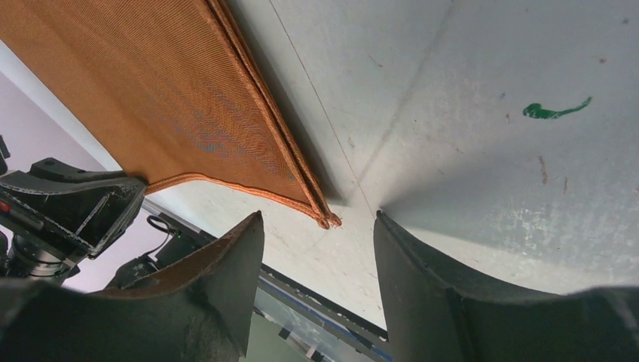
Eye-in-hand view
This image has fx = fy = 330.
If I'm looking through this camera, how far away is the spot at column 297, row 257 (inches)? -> 11.3
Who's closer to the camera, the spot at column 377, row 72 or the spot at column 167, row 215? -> spot at column 377, row 72
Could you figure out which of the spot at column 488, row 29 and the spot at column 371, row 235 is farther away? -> spot at column 371, row 235
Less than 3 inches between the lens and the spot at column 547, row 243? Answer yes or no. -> no
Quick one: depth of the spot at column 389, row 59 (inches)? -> 3.4
